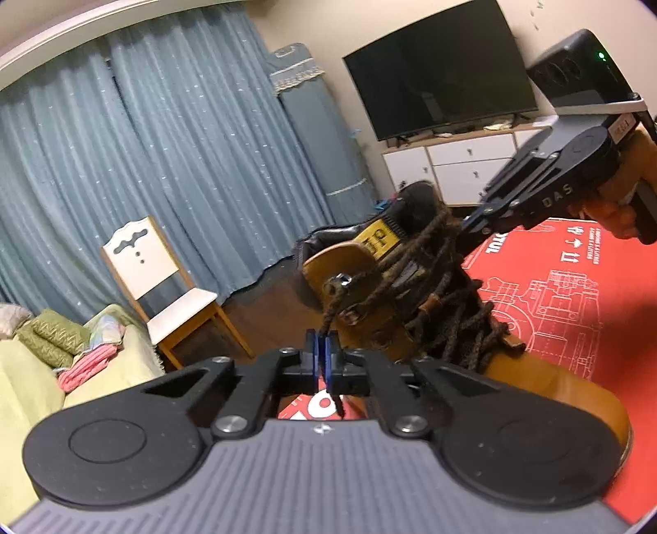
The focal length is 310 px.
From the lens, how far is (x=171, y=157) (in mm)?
1993

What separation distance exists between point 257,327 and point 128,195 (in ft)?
4.307

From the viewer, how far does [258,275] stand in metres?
2.544

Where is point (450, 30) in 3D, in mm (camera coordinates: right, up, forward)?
(742, 1343, 1280)

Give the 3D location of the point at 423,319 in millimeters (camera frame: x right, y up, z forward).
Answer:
(57, -32, 163)

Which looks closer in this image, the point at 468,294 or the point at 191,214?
the point at 468,294

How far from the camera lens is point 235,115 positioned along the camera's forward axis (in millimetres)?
2256

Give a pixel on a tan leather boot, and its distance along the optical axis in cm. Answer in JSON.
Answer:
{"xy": [340, 263], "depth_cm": 15.4}

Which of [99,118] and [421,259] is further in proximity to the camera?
[99,118]

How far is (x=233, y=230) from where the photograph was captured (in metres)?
2.380

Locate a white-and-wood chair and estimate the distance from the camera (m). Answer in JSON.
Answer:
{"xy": [164, 270], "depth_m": 1.649}

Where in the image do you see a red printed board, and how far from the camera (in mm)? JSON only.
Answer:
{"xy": [575, 308], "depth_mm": 237}

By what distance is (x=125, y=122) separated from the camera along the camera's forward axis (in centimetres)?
172.1

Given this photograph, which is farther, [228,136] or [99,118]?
[228,136]

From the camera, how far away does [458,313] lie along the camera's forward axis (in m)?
0.164

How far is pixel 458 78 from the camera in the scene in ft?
4.816

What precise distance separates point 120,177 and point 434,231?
2.270 metres

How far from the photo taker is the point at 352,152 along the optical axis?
8.059 ft

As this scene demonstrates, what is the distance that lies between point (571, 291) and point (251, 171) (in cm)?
244.8

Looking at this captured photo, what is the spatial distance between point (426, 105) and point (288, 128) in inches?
48.57

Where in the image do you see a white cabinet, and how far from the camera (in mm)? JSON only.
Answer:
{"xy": [451, 160], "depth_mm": 1773}

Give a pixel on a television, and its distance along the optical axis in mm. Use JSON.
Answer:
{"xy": [439, 69], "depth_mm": 1511}
